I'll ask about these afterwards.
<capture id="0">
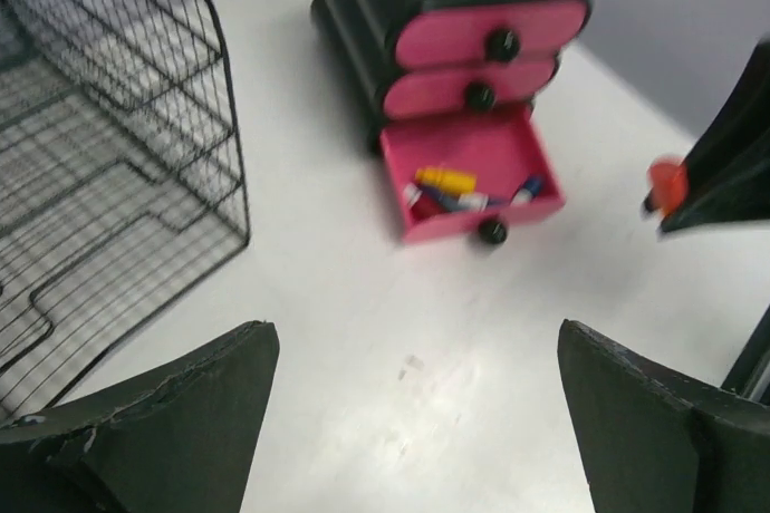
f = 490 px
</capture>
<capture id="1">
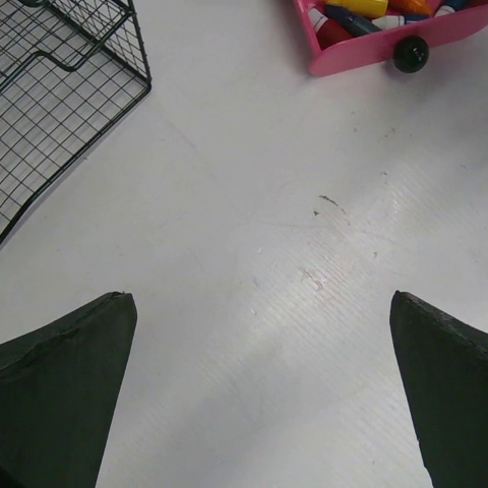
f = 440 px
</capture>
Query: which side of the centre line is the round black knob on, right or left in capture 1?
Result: right
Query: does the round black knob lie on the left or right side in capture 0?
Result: right
